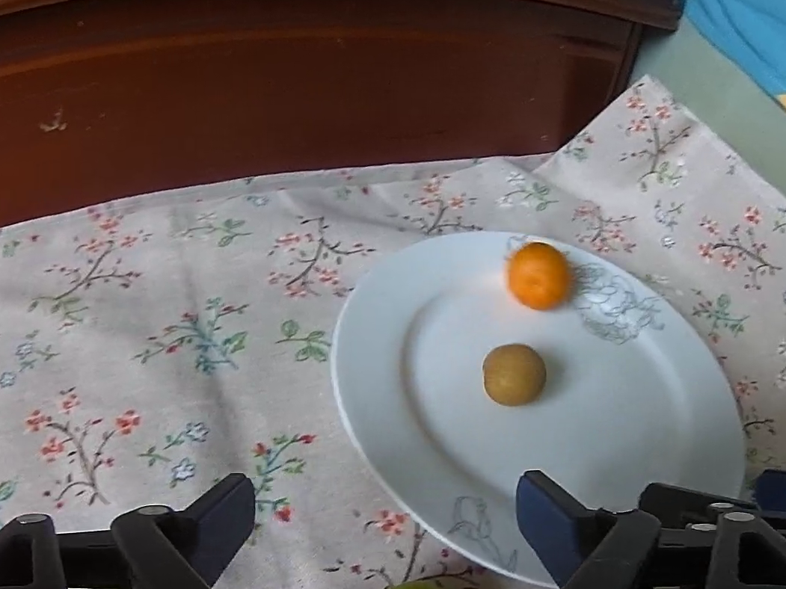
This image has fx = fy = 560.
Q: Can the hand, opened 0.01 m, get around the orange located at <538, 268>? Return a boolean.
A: False
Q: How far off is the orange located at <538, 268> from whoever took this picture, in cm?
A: 27.6
